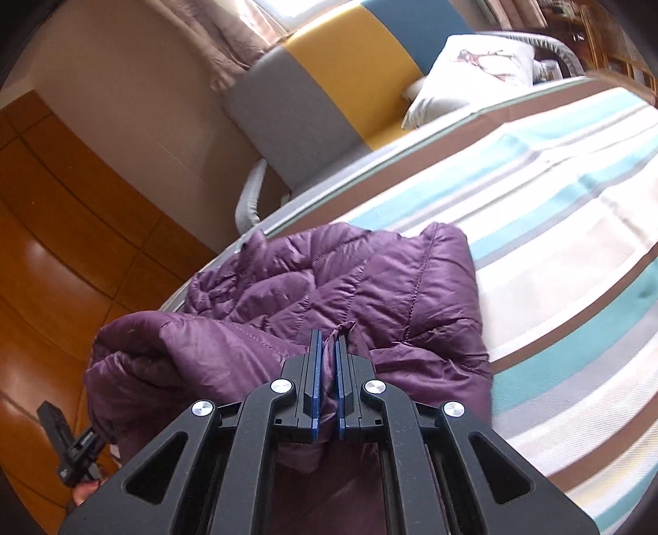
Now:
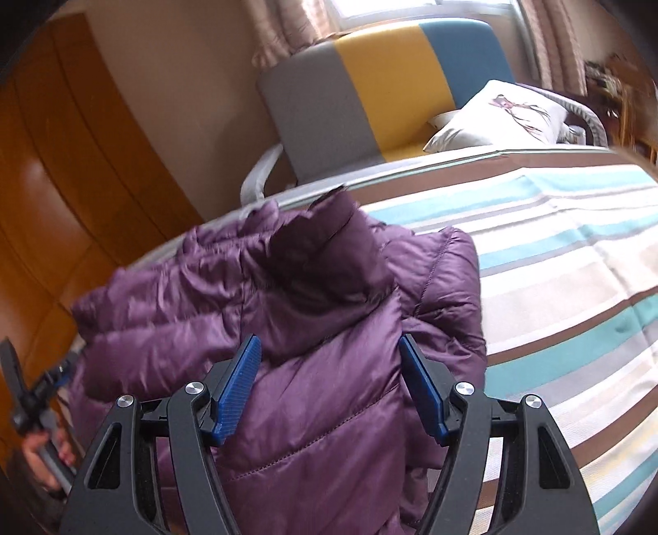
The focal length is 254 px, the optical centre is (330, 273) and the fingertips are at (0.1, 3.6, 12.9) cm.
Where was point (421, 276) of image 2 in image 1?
[406, 294]
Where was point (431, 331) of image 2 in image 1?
[425, 356]
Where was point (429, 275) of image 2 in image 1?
[414, 291]
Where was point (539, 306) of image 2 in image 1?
[549, 288]
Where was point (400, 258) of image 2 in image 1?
[382, 277]
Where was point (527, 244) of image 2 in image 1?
[525, 215]
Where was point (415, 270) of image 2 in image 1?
[399, 288]
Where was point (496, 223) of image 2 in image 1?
[489, 198]
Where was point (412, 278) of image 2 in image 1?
[396, 298]
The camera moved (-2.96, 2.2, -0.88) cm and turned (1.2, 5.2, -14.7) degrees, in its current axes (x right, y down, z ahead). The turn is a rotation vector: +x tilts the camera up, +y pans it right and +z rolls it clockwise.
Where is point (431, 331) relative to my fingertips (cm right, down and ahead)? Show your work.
Match in image 1: (425, 356)
Lens distortion: small
With the camera's turn undone = (425, 356) rotated by (-1.2, -5.2, 14.7) degrees = (376, 378)
Shift in x = 376 - 431 = -55 px
Pixels from centre = 376 - 330 = 46 px
Depth = (focal length × move right - pixels from centre × move ahead) / shift = (254 × (-2.96) - 46 × (-0.88)) / (-55) = (-751.84 - (-40.48)) / (-55) = -711.36 / (-55) = 12.9 cm
Right of the camera ≈ 5.6 cm
Down from the camera ≈ 3.2 cm
From the fingertips = (right, down, depth) - fingertips = (5.6, 3.2, 12.9) - (0.1, 3.6, 12.9) = (5.5, -0.4, 0.0) cm
Between the fingers? no
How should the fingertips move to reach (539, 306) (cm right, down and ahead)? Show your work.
Match in image 1: (549, 288)
Lens distortion: too large to triangulate
Estimated depth ≈ 13.5 cm
Right of the camera ≈ 15.0 cm
Down from the camera ≈ 2.4 cm
From the fingertips = (right, down, depth) - fingertips = (15.0, 2.4, 13.5) - (0.1, 3.6, 12.9) = (14.9, -1.2, 0.6) cm
Between the fingers? no
